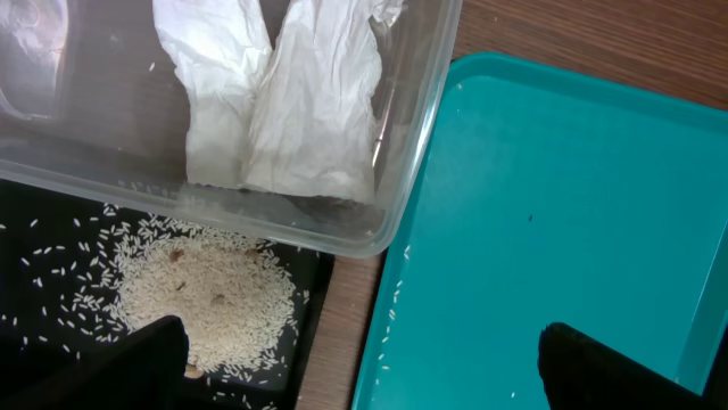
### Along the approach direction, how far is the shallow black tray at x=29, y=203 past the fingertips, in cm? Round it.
18 centimeters

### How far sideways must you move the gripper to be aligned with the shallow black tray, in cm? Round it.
25 centimeters left

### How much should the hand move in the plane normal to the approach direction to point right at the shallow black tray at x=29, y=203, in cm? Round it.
25 centimeters left / 5 centimeters down

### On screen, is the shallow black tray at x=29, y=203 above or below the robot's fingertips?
above

